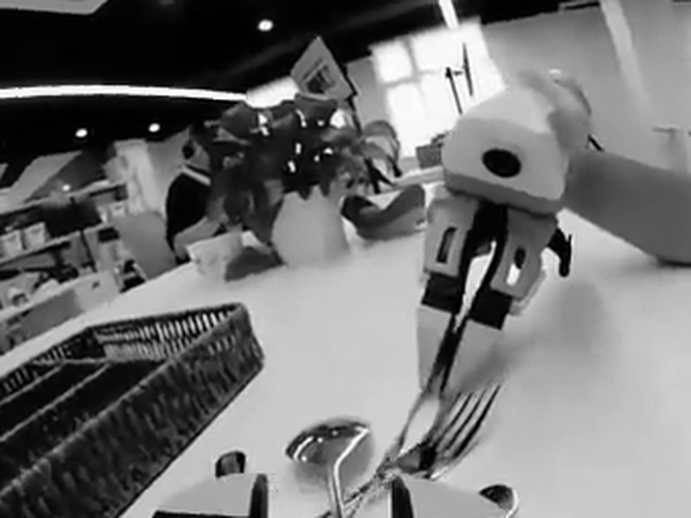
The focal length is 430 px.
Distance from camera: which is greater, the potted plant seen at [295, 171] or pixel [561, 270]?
the potted plant seen at [295, 171]

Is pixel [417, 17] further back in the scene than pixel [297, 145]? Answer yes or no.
yes

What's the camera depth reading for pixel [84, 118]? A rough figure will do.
4.4 m

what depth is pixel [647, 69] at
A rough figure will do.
3.1 m

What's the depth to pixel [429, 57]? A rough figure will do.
4.5 m

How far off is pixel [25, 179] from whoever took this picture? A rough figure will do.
4.1 m

